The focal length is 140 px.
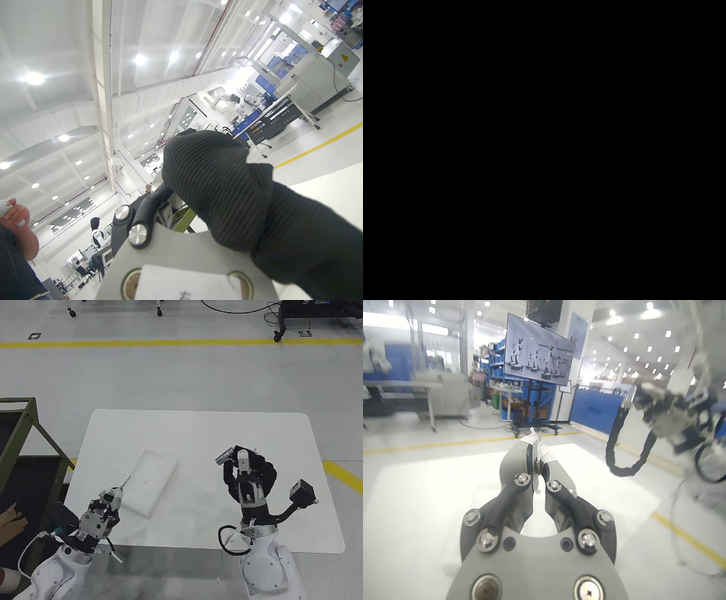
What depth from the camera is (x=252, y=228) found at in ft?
0.193
